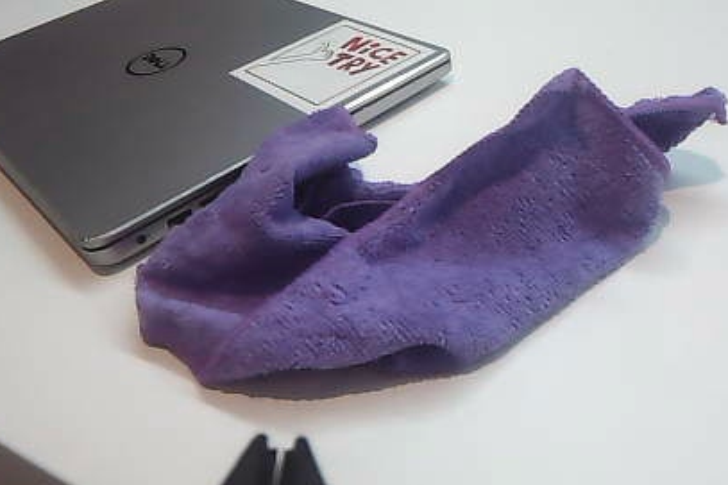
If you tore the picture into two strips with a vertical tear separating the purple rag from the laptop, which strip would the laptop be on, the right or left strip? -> Left
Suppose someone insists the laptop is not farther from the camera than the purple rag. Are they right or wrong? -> Wrong
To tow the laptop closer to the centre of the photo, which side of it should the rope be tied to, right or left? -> Right
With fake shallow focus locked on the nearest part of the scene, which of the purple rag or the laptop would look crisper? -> The purple rag
